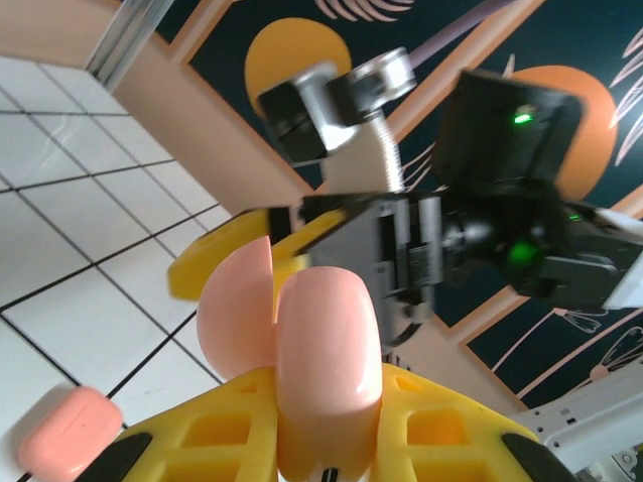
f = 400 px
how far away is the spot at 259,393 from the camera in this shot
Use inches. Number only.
3.0
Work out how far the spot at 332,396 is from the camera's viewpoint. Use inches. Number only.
2.7
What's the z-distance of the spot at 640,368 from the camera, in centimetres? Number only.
38.1
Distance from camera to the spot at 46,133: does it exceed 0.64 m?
No
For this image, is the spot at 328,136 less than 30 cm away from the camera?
Yes
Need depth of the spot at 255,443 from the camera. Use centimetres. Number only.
6.3
